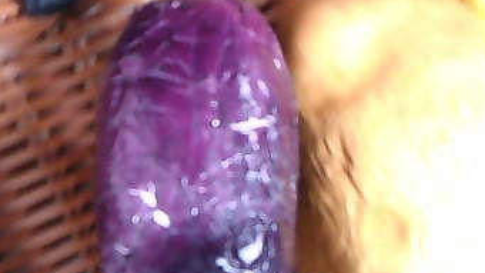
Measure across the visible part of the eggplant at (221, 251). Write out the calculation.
True span ≈ 2.9 cm
Endpoints: (101, 251), (293, 251)
Span in the image = 293 − 101 = 192 px
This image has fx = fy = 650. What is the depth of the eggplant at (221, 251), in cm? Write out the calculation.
Distance from the camera = focal length × true span ÷ span in the image = 650 × 2.9 ÷ 192 = 9.8 cm
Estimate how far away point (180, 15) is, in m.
0.10
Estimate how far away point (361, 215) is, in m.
0.13
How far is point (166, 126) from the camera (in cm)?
9.0
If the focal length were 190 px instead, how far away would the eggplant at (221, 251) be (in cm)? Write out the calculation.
Distance from the camera = focal length × true span ÷ span in the image = 190 × 2.9 ÷ 192 = 2.9 cm
